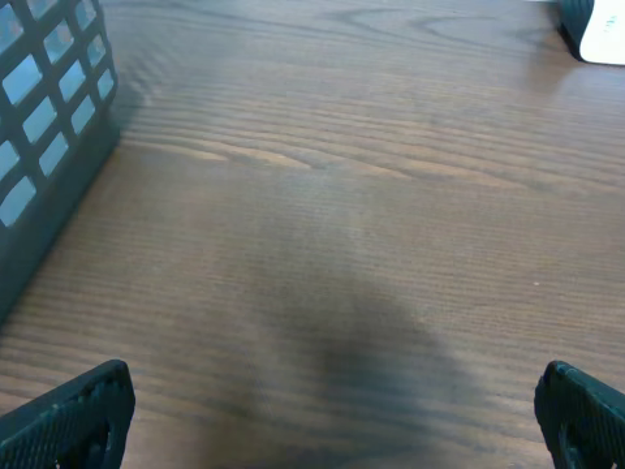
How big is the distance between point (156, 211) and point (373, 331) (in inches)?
6.19

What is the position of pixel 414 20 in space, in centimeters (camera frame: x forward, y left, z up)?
(46.8, -11.5, 24.0)

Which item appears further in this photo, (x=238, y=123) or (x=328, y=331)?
(x=238, y=123)

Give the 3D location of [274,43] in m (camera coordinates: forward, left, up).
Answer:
(0.421, 0.038, 0.189)

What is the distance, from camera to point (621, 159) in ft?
1.07

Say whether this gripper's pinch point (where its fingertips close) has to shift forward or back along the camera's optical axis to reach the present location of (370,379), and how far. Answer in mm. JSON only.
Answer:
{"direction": "forward", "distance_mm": 116}

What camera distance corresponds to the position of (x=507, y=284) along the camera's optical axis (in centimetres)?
24.9

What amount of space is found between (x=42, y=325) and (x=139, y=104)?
0.644ft

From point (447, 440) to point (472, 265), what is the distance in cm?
10.6

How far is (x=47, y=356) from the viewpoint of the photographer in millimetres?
215

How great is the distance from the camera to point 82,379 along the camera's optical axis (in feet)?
0.28

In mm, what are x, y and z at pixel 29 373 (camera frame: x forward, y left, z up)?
(210, 138, -68)

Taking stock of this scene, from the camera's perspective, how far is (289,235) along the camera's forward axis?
269 mm

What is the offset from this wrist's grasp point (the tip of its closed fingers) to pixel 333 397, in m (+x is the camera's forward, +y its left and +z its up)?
(0.110, -0.008, -0.046)

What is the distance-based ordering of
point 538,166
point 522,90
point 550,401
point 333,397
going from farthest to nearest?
1. point 522,90
2. point 538,166
3. point 333,397
4. point 550,401

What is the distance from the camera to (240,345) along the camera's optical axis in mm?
221

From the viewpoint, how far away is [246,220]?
0.28 m

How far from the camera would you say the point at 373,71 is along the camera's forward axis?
15.60 inches

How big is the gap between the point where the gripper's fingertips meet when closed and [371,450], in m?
0.12

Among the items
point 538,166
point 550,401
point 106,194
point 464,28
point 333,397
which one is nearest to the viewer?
point 550,401

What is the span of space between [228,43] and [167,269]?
0.27 metres

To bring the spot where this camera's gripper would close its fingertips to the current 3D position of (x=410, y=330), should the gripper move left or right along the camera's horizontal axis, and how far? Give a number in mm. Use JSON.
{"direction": "right", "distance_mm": 51}

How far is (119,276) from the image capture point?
0.25m

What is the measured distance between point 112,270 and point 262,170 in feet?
0.39

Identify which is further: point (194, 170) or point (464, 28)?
point (464, 28)

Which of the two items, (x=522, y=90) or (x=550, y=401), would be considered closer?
(x=550, y=401)

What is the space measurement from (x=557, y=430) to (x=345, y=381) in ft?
0.44
